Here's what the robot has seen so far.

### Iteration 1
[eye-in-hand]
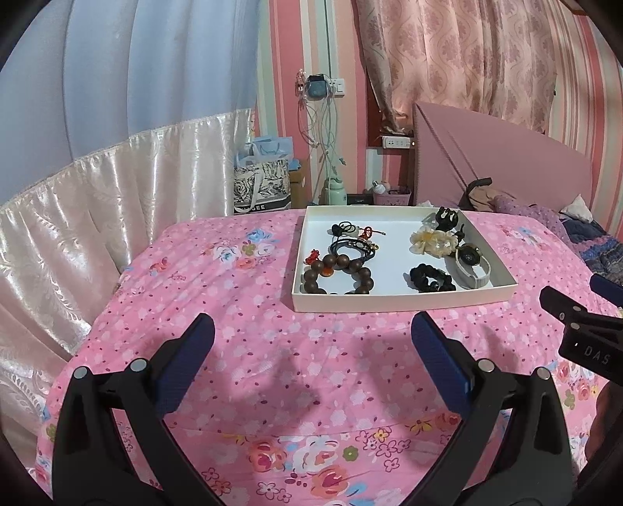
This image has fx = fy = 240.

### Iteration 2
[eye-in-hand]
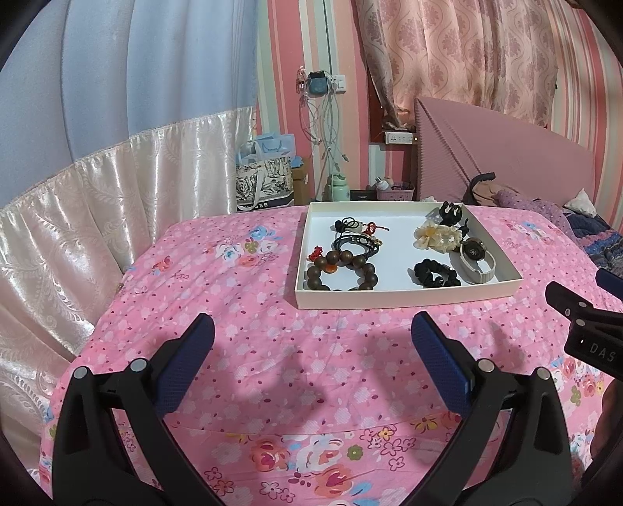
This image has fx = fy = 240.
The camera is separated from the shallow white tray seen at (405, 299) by 0.272 meters.
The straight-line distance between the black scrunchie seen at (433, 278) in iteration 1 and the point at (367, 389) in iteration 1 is 0.198 meters.
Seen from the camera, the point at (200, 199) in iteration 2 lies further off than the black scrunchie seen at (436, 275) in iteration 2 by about 0.306 meters.
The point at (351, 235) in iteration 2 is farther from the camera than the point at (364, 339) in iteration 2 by 0.175 meters.
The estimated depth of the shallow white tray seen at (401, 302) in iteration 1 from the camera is 0.275 meters.
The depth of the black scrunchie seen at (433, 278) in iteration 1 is 0.326 meters.
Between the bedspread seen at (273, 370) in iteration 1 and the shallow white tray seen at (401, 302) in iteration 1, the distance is 0.170 meters.
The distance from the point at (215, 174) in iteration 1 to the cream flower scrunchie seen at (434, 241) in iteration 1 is 0.574 meters.
